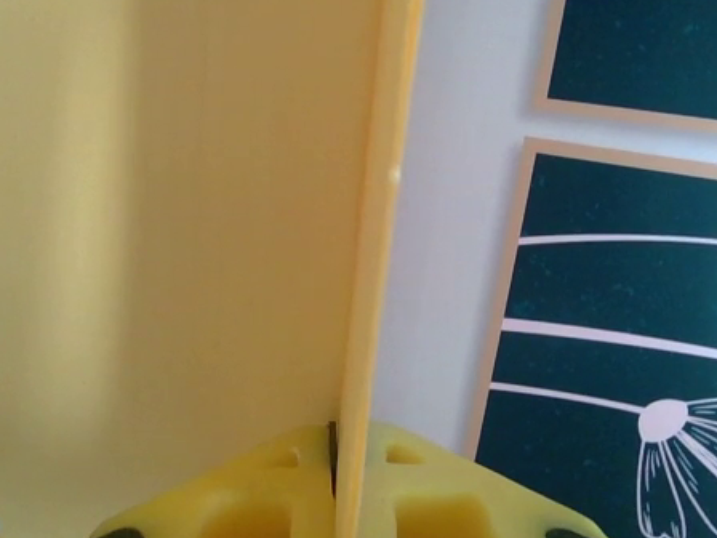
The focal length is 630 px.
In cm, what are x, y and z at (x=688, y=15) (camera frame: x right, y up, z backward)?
(24.2, 18.6, -46.1)

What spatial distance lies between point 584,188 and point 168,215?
45.7 cm

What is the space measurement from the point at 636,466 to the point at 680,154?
0.25m

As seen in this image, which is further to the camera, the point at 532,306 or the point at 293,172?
the point at 532,306

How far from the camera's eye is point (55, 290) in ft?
0.35

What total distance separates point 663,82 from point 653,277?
0.15 meters

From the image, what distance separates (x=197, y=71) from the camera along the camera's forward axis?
9.0 cm

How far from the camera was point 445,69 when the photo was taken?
50.9 centimetres

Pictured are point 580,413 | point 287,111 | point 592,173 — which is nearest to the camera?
point 287,111

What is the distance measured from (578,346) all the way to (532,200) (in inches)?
4.89

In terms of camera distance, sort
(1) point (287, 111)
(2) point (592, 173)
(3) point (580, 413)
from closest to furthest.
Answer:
(1) point (287, 111) < (2) point (592, 173) < (3) point (580, 413)

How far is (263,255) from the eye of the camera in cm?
9.5

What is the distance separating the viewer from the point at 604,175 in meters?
0.50

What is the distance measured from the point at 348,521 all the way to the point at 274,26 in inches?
2.48

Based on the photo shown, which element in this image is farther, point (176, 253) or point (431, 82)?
point (431, 82)

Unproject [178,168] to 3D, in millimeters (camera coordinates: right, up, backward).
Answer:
(-28, 15, -95)

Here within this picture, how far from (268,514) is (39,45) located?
7.7 cm

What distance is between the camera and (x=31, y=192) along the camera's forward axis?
0.10 m

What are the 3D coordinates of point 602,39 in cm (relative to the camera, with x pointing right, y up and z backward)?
(18.5, 17.5, -47.8)

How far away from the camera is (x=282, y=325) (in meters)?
0.10

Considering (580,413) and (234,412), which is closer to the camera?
(234,412)

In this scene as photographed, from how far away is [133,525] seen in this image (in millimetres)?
65

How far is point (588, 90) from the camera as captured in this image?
0.49m
